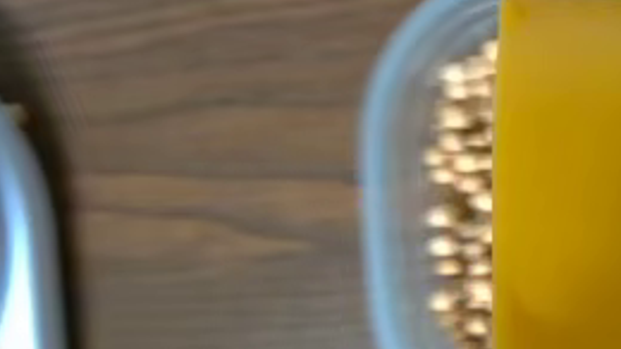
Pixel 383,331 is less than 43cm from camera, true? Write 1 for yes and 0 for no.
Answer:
1
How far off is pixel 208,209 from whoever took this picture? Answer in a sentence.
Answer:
Pixel 208,209 lies at roughly 28.9cm from the camera.
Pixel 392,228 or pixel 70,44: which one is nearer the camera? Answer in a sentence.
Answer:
From the camera's viewpoint, the closer of pixel 392,228 and pixel 70,44 is pixel 392,228.
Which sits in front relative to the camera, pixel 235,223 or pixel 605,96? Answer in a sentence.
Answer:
Of pixel 235,223 and pixel 605,96, the lower depth value goes to pixel 605,96.
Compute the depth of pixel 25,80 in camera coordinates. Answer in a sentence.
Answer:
The depth of pixel 25,80 is 32.8cm.
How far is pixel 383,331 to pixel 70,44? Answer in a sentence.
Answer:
Between pixel 383,331 and pixel 70,44, the distance is 19.3cm.
